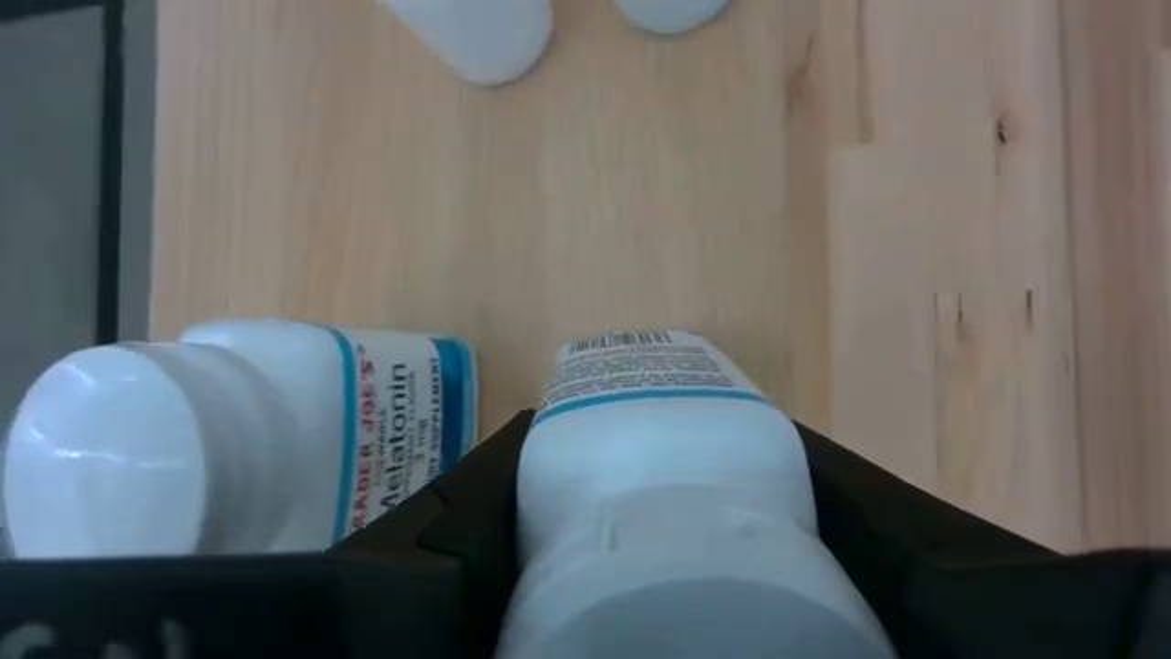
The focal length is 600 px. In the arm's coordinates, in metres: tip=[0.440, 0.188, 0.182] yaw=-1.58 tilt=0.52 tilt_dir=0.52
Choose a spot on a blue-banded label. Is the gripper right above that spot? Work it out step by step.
Blue-banded label: pixel (639, 372)
Spot straight below the gripper: (646, 439)
Gap right in the image ≈ 0.003 m
Gap up in the image ≈ 0.011 m
Image right, in the arm's axes = (cos(yaw), sin(yaw)) = (cos(-1.58), sin(-1.58)) = (-0.009, -1.000)
Image up, in the arm's axes = (-sin(yaw), cos(yaw)) = (1.000, -0.009)
Move = gap right × image right + gap up × image up = 0.003 × (-0.009, -1.000) + 0.011 × (1.000, -0.009) = (0.011, -0.003) m
Goal = tip + move = (0.440, 0.188) + (0.011, -0.003) = (0.451, 0.185) m
Length of the move = √(0.011² + (-0.003)²) = 0.011 m
Lined up (within 0.02 m)? 0.011 < 0.02, so yes
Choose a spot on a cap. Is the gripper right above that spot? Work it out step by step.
Cap: pixel (696, 595)
Spot straight below the gripper: (646, 439)
Gap right in the image ≈ 0.015 m
Gap up in the image ≈ -0.011 m
Image right, in the arm's axes = (cos(yaw), sin(yaw)) = (cos(-1.58), sin(-1.58)) = (-0.009, -1.000)
Image up, in the arm's axes = (-sin(yaw), cos(yaw)) = (1.000, -0.009)
Move = gap right × image right + gap up × image up = 0.015 × (-0.009, -1.000) + (-0.011) × (1.000, -0.009) = (-0.011, -0.015) m
Goal = tip + move = (0.440, 0.188) + (-0.011, -0.015) = (0.429, 0.173) m
Length of the move = √((-0.011)² + (-0.015)²) = 0.019 m
Lined up (within 0.02 m)? 0.019 < 0.02, so yes
